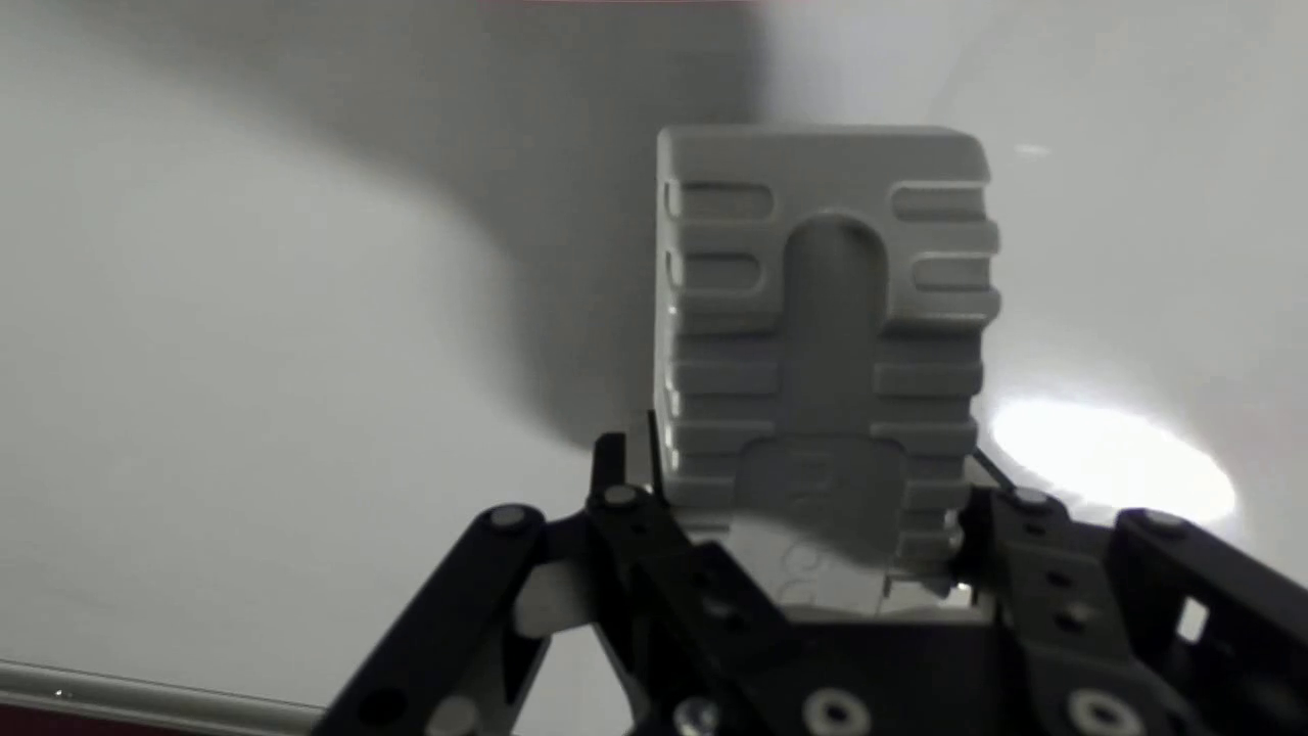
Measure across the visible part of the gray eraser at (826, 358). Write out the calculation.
Physical size ≈ 7.4 cm
Opposite edges: (824, 543), (830, 130)
Size in pixels = √((830 - 824)² + (543 - 130)²) = 413 px
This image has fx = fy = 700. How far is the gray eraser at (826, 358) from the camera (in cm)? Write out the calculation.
Depth = focal length · physical size / size in pixels = 700 · 7.4 / 413 = 12.5 cm
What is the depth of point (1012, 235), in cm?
20.9
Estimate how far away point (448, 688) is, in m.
0.082
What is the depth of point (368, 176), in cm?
21.9
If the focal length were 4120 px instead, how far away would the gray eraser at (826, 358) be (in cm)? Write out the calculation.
Depth = focal length · physical size / size in pixels = 4120 · 7.4 / 413 = 73.8 cm
